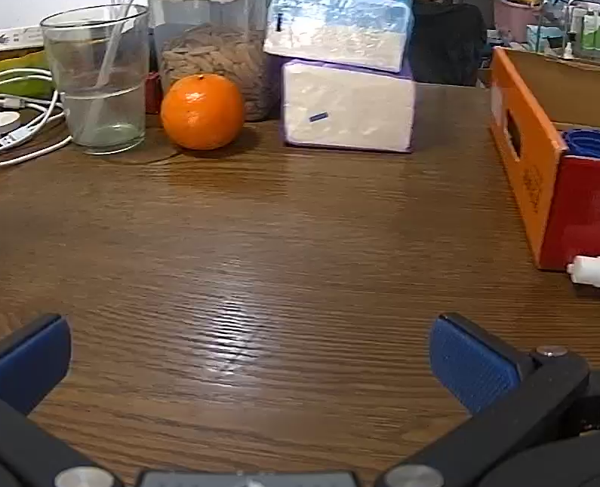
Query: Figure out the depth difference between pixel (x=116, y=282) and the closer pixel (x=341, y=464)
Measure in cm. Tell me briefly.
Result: Roughly 8.7 centimeters farther from the camera.
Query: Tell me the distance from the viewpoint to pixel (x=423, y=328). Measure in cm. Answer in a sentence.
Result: I'd estimate 26.4 centimeters.
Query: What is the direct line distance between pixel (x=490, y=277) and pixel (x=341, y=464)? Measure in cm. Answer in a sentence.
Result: It's about 14.3 centimeters.
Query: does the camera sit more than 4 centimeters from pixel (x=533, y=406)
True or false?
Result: true
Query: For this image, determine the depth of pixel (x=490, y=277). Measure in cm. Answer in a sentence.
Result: The camera is 29.5 centimeters from pixel (x=490, y=277).
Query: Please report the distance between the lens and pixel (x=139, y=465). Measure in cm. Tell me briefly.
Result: Roughly 19.6 centimeters from the viewpoint.
